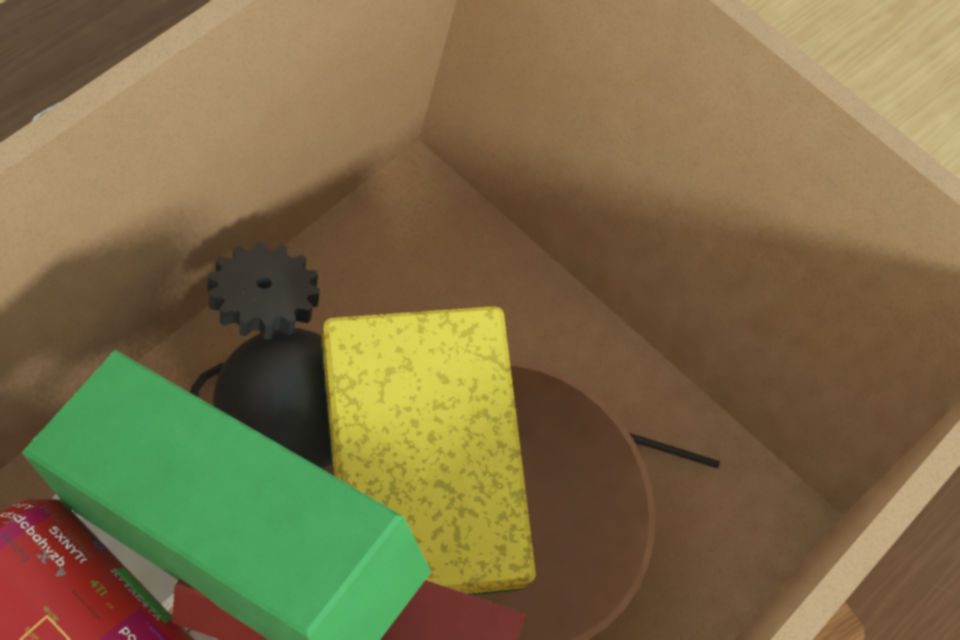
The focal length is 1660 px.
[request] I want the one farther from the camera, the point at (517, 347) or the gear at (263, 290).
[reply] The point at (517, 347) is more distant.
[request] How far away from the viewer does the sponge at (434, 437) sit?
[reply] Around 65.1 centimeters.
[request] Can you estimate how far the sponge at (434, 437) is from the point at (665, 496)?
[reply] It comes to 16.6 centimeters.
